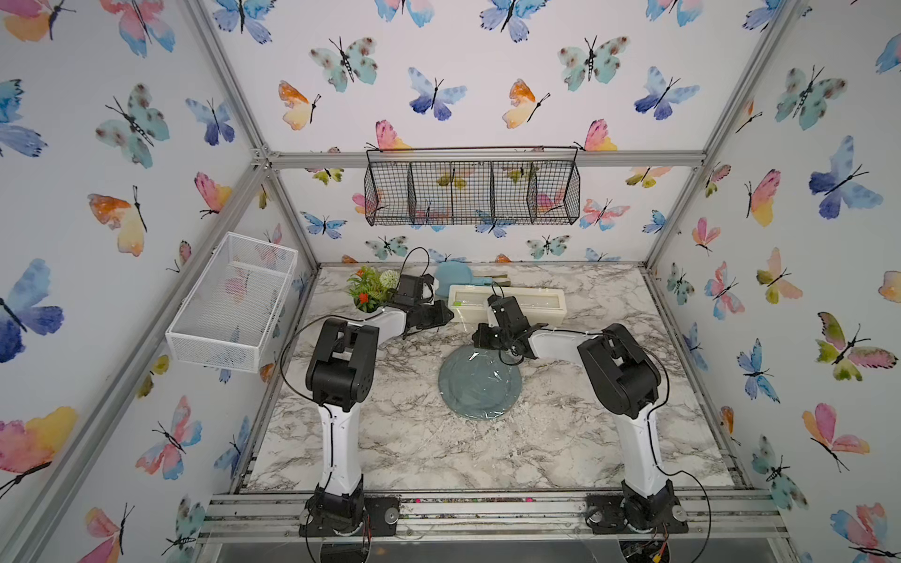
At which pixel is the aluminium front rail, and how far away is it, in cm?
(219, 515), 76.5 cm
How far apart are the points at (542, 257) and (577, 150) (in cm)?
40.8
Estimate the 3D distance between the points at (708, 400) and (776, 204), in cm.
52.6
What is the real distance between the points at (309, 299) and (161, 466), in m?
0.609
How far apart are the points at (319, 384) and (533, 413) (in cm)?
55.2
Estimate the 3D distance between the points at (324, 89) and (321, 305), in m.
0.606
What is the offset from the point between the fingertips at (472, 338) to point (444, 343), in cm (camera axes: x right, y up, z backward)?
-8.2, -1.7, -0.7
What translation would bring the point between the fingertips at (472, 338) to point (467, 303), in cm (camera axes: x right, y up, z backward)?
-1.6, 10.1, -0.9
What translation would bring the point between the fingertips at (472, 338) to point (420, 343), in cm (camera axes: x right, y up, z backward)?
-15.2, -1.7, -0.7
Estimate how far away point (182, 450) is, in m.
0.706
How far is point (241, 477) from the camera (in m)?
0.846
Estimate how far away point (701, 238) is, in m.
1.011
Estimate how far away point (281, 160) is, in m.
0.948
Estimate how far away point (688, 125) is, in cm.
91.0
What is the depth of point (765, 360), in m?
0.802
